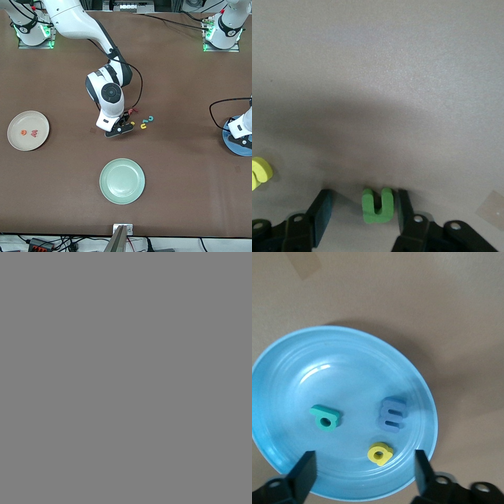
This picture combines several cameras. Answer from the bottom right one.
The blue plate at (272, 373) — how far ahead of the fingertips along the approach axis?
A: 5 centimeters
B: 2 centimeters
-> A
Before grasping the blue plate at (272, 373), what lateral and vertical alignment move is needed?
A: left 10 centimeters, then down 7 centimeters
B: right 10 centimeters, then down 7 centimeters
C: right 10 centimeters, then up 7 centimeters
D: left 10 centimeters, then up 7 centimeters
-> D
